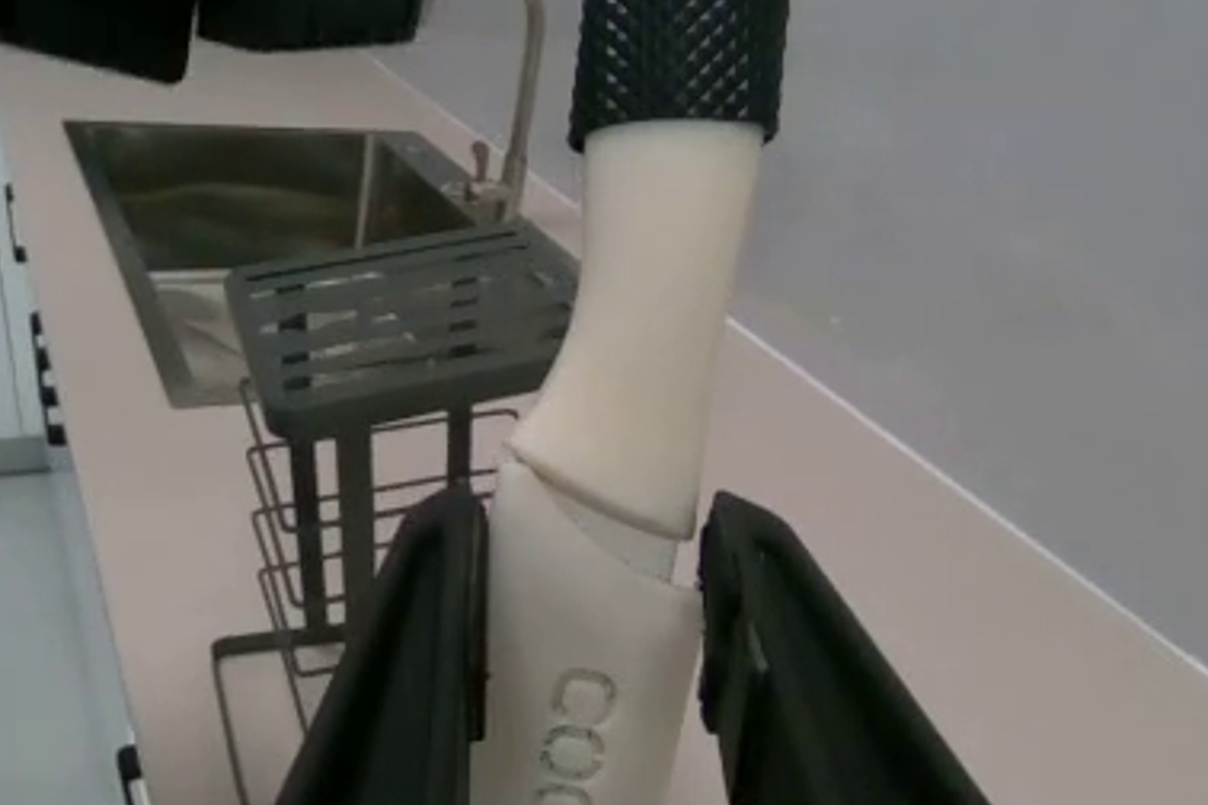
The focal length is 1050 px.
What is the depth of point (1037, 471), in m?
0.72
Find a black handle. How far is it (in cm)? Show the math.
Location: (679, 39)
Edge pixels: (580, 63), (781, 63)
Apparent span = 781 − 580 = 201 px
Real span ≈ 1.9 cm
Distance = focal length × real span ÷ apparent span = 1050 × 1.9 ÷ 201 = 9.9 cm
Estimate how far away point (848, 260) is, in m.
0.86
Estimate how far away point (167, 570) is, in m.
0.56
